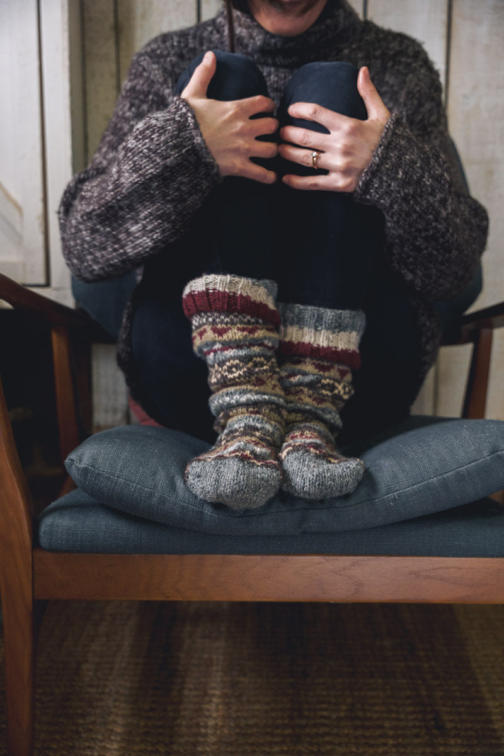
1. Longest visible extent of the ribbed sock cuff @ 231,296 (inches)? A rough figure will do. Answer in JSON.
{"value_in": 4}
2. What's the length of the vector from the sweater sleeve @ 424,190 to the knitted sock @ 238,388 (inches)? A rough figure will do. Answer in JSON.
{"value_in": 12}
